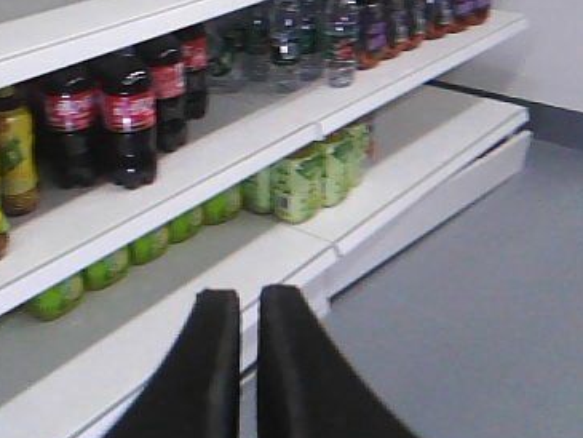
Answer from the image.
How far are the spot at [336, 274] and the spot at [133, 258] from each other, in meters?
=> 0.43
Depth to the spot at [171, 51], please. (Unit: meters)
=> 1.29
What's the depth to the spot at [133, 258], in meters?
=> 1.48
